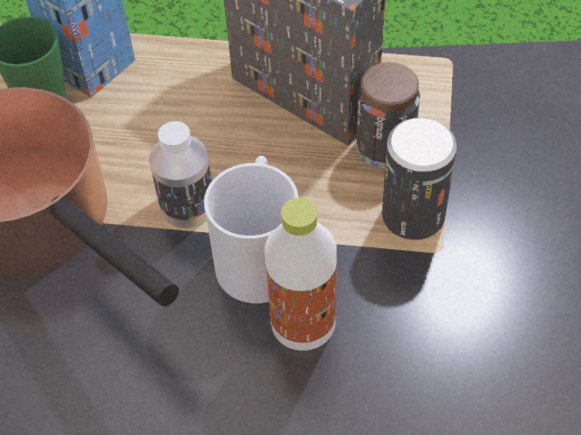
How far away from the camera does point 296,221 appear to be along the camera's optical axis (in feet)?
2.721

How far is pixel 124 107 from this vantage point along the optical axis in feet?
3.780

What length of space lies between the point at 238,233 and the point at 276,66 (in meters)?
0.194

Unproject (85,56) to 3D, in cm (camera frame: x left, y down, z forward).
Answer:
(22.4, -17.6, 111.6)

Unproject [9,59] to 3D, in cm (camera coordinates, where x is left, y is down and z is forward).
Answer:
(30.7, -17.3, 111.6)

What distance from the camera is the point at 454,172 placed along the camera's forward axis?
42.71 inches

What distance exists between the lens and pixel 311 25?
1.004 meters

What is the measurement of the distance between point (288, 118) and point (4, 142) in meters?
0.309

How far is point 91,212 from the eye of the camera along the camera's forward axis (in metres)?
1.021

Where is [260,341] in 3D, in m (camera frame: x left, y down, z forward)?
(0.028, 0.119, 0.972)

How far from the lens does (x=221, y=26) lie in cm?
225.3

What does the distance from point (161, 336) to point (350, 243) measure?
0.214 metres

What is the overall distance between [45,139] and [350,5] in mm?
373

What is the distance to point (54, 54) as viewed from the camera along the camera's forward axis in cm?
107.3

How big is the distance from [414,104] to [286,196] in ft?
0.556

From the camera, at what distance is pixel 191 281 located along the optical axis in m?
1.014

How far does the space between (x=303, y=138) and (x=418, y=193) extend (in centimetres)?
19.9

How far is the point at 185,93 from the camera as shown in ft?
3.812
